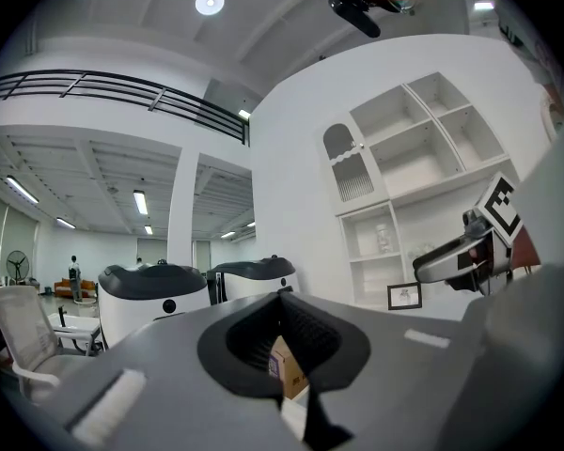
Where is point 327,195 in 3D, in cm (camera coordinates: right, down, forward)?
(35.8, -23.3, 107.4)

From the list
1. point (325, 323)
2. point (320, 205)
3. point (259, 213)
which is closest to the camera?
point (325, 323)

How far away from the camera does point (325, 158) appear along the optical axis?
0.835 metres

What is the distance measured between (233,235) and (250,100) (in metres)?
5.097

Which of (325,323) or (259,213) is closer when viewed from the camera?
(325,323)

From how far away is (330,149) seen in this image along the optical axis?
81.6 cm

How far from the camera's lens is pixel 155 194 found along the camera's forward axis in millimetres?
2332

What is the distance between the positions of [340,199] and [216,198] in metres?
3.078

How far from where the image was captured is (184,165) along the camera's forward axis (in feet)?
4.219

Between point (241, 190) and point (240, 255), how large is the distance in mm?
3877

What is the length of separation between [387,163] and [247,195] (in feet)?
9.604

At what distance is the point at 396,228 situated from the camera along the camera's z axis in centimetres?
55.4

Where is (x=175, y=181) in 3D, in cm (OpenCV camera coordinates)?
(-106.8, -43.9, 118.8)

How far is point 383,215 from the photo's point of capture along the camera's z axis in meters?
0.790

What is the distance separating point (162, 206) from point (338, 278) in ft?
12.893

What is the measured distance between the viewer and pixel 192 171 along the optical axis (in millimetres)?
1340

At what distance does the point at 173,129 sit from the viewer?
3.995ft

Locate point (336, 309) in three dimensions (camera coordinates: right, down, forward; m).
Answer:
(0.033, 0.052, 0.077)

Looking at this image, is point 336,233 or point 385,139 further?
point 336,233

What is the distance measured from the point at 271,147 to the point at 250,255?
4.665 metres

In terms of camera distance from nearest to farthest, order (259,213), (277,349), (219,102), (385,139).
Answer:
(277,349), (385,139), (259,213), (219,102)

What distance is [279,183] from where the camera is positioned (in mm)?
1507

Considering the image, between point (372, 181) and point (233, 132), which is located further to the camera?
point (233, 132)
